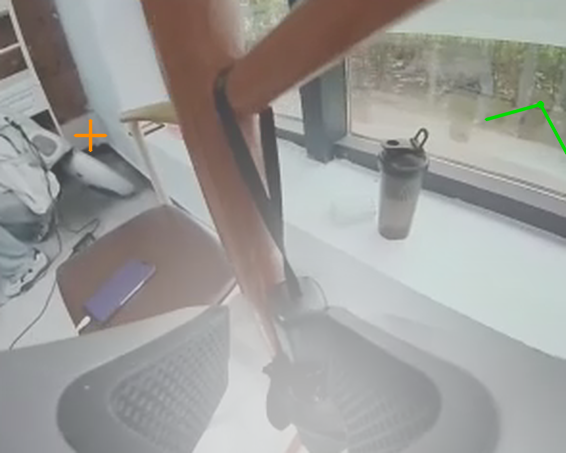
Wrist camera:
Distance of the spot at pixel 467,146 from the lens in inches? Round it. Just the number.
25
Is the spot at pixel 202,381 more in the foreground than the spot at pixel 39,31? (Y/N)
Y
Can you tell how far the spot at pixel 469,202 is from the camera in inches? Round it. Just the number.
25
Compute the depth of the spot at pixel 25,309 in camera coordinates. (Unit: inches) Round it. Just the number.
39
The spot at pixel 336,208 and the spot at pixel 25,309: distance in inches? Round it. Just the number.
52
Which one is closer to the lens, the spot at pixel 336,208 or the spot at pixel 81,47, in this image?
spot at pixel 336,208
